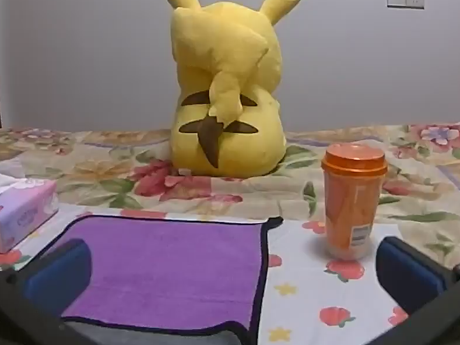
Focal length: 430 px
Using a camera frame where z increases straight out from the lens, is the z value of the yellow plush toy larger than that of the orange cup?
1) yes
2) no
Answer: 1
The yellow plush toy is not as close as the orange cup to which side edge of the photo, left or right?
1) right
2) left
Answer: 1
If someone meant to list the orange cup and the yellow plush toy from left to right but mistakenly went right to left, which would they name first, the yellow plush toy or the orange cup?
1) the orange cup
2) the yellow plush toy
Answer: 1
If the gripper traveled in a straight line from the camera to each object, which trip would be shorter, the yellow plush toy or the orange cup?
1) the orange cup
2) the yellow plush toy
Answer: 1
